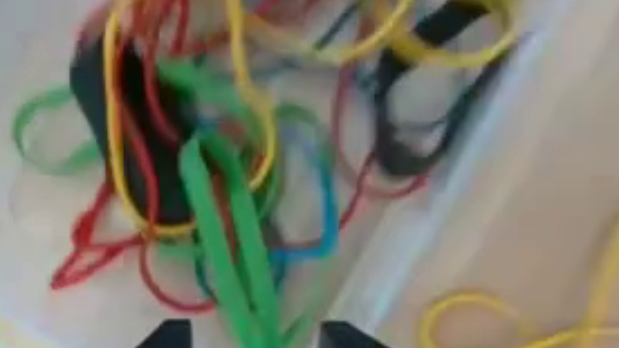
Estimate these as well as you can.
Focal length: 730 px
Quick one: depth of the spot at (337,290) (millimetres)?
219 mm
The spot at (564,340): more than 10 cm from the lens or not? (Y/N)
Y
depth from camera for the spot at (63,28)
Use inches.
9.2 in
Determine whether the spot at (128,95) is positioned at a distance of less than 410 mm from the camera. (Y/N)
Y
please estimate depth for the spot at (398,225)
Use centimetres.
22.1 cm
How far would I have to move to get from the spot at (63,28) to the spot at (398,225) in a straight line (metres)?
0.124 m
